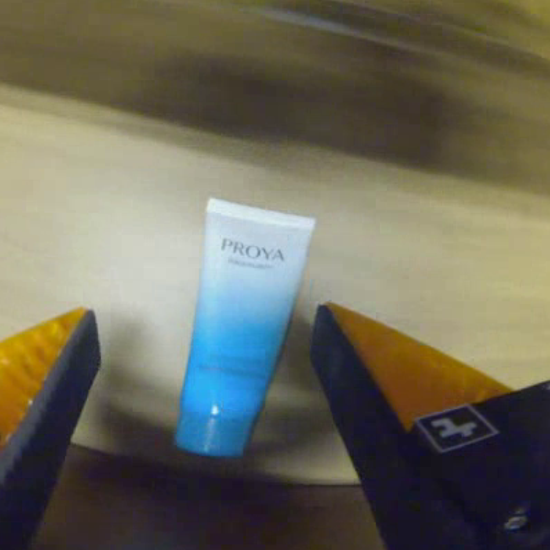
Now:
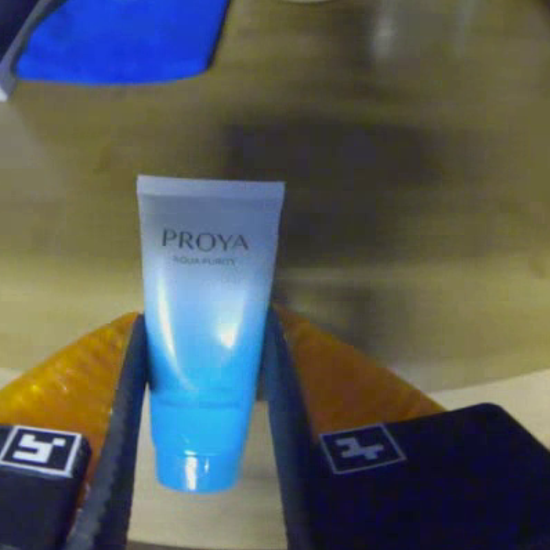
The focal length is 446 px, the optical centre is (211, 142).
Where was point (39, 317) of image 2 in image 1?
out of view
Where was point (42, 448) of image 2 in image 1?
on the gripper
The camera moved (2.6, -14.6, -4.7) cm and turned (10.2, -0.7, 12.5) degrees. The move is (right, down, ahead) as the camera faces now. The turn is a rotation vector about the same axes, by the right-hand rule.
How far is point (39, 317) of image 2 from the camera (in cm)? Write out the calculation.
Match in image 1: out of view, so can't triangulate
Estimated depth ≈ 18.3 cm
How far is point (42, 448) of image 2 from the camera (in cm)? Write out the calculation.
Match in image 1: it moves with the camera, so can't triangulate
Estimated depth ≈ 5.7 cm
